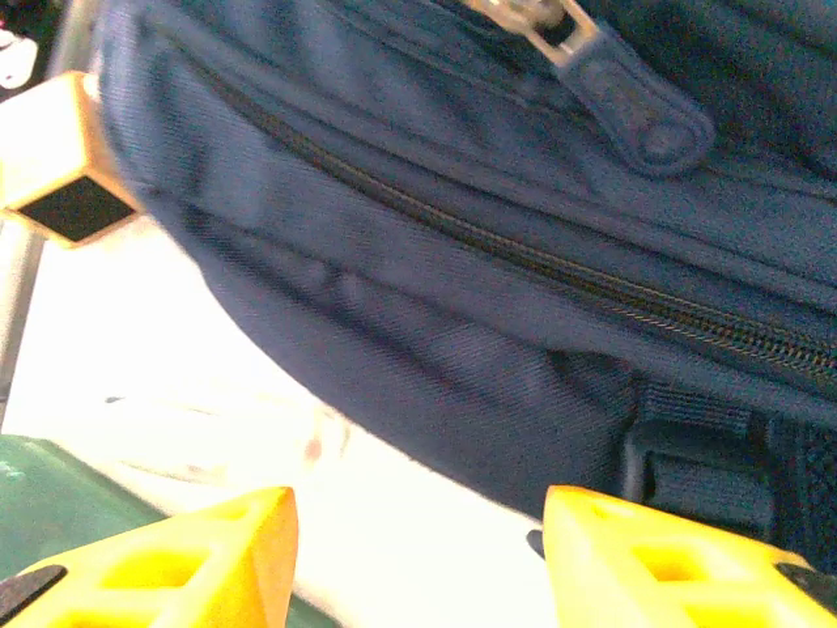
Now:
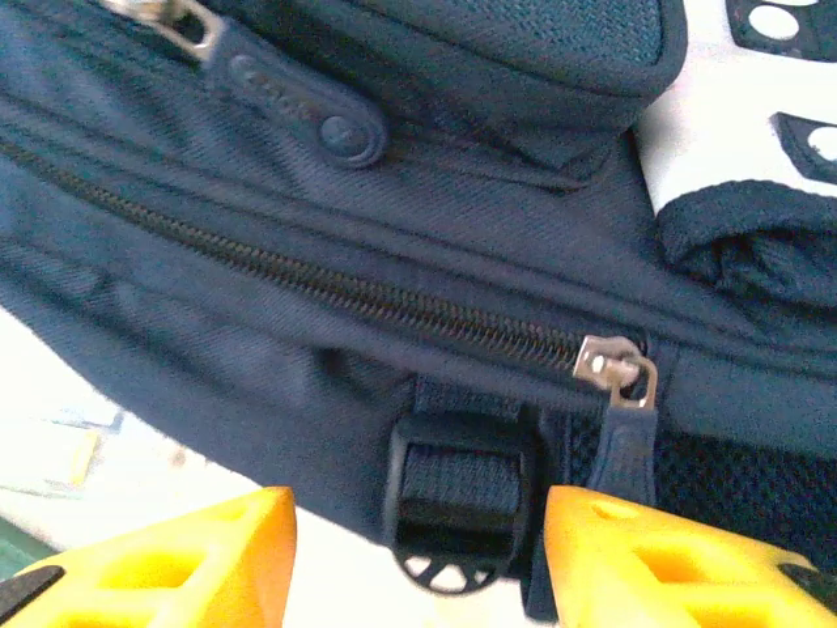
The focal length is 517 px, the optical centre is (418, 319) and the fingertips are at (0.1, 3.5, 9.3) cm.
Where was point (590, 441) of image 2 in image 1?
[825, 455]
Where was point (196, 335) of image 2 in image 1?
[424, 332]
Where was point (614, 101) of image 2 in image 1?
out of view
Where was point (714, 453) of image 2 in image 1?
out of view
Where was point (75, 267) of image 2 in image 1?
[304, 260]
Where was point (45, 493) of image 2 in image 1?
[185, 478]
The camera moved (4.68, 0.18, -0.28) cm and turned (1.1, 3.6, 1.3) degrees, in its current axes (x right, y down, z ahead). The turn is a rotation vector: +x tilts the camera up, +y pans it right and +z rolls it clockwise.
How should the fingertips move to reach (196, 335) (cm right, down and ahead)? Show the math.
In image 1: (424, 332)
Lens distortion: small
Corrected for the turn = (424, 332) rotated by (-1.1, -3.6, -1.3) degrees = (392, 342)
Shift in x = 392 − 196 = 196 px
Pixels from centre = 392 − 418 = -26 px
Depth = (focal length × move right − pixels from centre × move ahead) / shift = (517 × 4.68 − (-26) × (-0.28)) / 196 = (2419.56 − 7.28) / 196 = 2412.28 / 196 = 12.3 cm
Right of the camera = (x − centre x) × depth / focal length = (196 − 418) × 12.3 / 517 = -5.3 cm
Down from the camera = (y − centre y) × depth / focal length = (335 − 319) × 12.3 / 517 = 0.4 cm
From the fingertips = (right, down, depth) − fingertips = (-5.3, 0.4, 12.3) − (0.1, 3.5, 9.3) = (-5.4, -3.1, 3.0) cm
Is that point where the fingertips would close? no
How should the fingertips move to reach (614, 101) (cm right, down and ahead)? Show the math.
In image 1: out of view, so can't triangulate
Estimated depth ≈ 8.8 cm
Right of the camera = (x − centre x) × depth / focal length = (614 − 418) × 8.8 / 517 = 3.3 cm
Down from the camera = (y − centre y) × depth / focal length = (101 − 319) × 8.8 / 517 = -3.7 cm
From the fingertips = (right, down, depth) − fingertips = (3.3, -3.7, 8.8) − (0.1, 3.5, 9.3) = (3.2, -7.2, -0.5) cm
Is that point where the fingertips would close? no
